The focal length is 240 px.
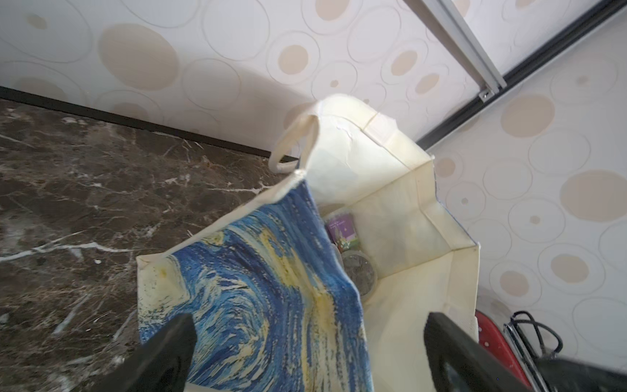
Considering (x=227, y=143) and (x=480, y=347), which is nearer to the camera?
(x=480, y=347)

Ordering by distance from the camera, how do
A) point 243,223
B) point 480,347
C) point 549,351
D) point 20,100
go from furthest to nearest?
point 549,351, point 20,100, point 243,223, point 480,347

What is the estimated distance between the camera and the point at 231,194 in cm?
47.4

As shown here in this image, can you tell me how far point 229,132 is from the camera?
55.0 centimetres

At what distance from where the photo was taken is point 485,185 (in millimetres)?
695

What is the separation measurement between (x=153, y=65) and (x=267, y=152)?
29.0 centimetres

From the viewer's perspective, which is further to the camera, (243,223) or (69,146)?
(69,146)

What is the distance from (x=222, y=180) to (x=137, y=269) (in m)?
0.203

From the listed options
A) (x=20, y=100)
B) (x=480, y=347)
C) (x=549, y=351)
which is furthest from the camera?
(x=549, y=351)

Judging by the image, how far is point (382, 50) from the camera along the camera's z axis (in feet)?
1.607

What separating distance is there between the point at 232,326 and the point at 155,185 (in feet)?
0.907

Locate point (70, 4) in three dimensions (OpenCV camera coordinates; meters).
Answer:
(-0.307, -0.228, 0.294)

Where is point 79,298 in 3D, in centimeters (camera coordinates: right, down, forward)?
(-27.1, 11.0, 27.9)

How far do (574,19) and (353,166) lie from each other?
0.682 metres

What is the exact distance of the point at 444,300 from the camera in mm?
293

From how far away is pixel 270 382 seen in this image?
18.0 cm

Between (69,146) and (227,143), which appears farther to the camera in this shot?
(227,143)

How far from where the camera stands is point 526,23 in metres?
0.535

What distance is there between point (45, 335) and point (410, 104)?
2.518ft

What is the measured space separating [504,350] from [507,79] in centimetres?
61.5

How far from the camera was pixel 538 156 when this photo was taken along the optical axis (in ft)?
2.023

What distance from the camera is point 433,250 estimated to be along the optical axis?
0.348m

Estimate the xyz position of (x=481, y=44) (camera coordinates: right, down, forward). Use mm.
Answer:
(378, -320, 546)
